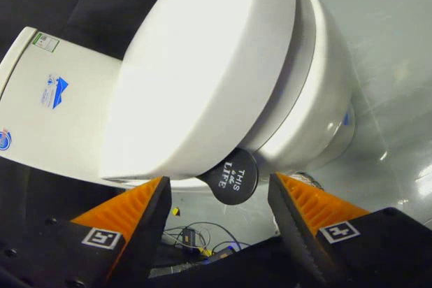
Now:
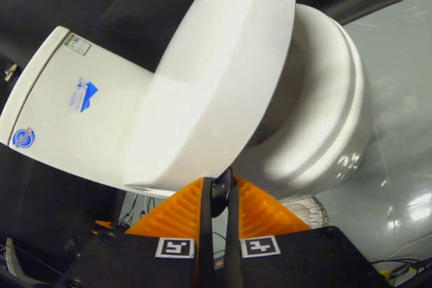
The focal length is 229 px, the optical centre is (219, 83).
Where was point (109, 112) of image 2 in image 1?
[83, 105]
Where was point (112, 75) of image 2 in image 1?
[83, 69]
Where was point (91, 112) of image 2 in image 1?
[65, 108]
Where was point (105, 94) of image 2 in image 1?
[78, 88]
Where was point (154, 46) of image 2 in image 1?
[124, 36]
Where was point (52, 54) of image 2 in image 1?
[20, 55]
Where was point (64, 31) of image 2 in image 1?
[31, 31]
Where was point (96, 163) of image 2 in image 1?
[74, 160]
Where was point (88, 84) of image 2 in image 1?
[58, 80]
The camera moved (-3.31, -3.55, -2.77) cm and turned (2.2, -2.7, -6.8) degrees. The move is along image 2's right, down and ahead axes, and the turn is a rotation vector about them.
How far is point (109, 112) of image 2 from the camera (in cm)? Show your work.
Match in image 1: (83, 105)
Lens distortion: too large to triangulate
Depth ≈ 46.1 cm
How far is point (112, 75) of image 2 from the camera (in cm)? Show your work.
Match in image 1: (83, 69)
Lens distortion: too large to triangulate
Depth ≈ 50.4 cm
